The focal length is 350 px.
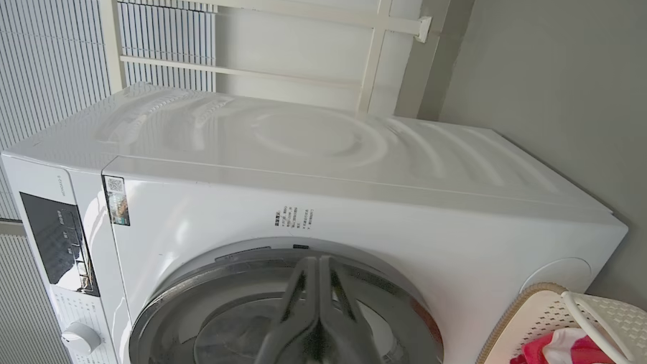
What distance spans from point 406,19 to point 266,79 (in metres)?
0.54

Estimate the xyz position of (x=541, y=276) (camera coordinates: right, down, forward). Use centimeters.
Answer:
(32.6, 14.0, 51.9)

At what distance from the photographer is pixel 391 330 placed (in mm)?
495

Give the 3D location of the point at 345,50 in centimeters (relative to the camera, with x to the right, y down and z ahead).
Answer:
(7.5, -47.7, 139.0)

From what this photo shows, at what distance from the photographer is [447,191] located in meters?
0.52

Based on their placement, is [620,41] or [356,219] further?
[620,41]

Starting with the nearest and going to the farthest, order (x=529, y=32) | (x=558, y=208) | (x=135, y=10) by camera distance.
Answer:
(x=558, y=208), (x=529, y=32), (x=135, y=10)

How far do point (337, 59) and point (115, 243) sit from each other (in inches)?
44.51

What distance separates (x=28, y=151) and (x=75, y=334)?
0.29 m

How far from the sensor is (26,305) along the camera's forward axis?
1.67 m

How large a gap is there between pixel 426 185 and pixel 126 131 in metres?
0.46

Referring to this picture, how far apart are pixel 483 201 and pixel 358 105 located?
3.121 feet

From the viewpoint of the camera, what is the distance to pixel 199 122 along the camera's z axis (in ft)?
2.15

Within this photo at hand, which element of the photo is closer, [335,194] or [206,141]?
[335,194]

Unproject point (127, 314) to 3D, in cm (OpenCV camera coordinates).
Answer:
(-30.9, 20.5, 51.0)

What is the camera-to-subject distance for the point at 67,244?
0.46 metres

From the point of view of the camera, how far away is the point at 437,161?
26.14 inches

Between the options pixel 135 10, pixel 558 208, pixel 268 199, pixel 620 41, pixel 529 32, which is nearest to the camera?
pixel 268 199

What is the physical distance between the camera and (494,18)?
1.04 metres

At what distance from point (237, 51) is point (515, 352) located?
4.179 feet

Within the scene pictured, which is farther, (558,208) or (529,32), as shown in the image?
(529,32)

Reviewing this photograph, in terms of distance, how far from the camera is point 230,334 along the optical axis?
21.46 inches

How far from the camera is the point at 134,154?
18.71 inches
